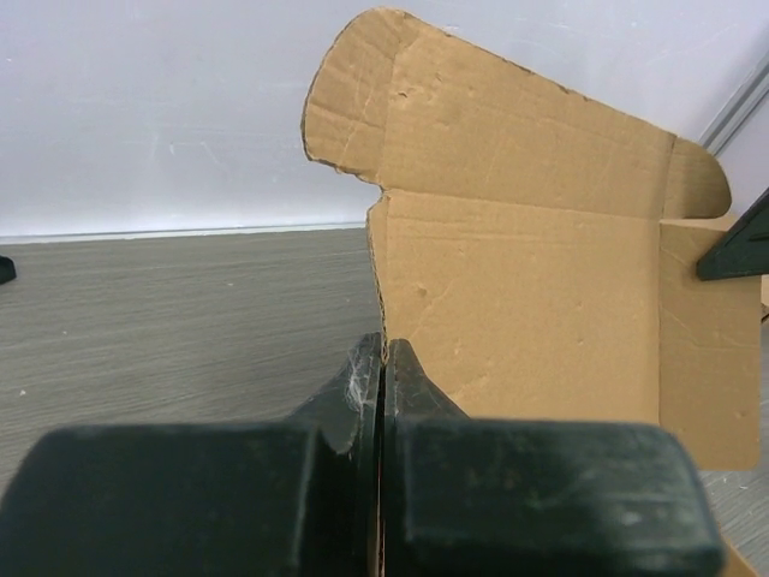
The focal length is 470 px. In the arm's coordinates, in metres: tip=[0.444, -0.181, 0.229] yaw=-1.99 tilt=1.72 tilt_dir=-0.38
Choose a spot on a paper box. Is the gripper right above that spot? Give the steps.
Paper box: at (543, 222)
Where the gripper would land: (288, 565)
Gap right in the picture ≈ 0.083 m
Gap up in the picture ≈ 0.095 m
Picture right, in the arm's axes = (cos(yaw), sin(yaw)) = (cos(-1.99), sin(-1.99)) = (-0.407, -0.913)
Picture up, in the arm's axes = (-sin(yaw), cos(yaw)) = (0.913, -0.407)
Move = gap right × picture right + gap up × picture up = 0.083 × (-0.407, -0.913) + 0.095 × (0.913, -0.407) = (0.053, -0.114) m
Target = tip + move = (0.444, -0.181) + (0.053, -0.114) = (0.497, -0.295) m
Length of the move = √(0.053² + (-0.114)²) = 0.126 m
Lined up (within 0.02 m)? 0.126 ≥ 0.02, so no
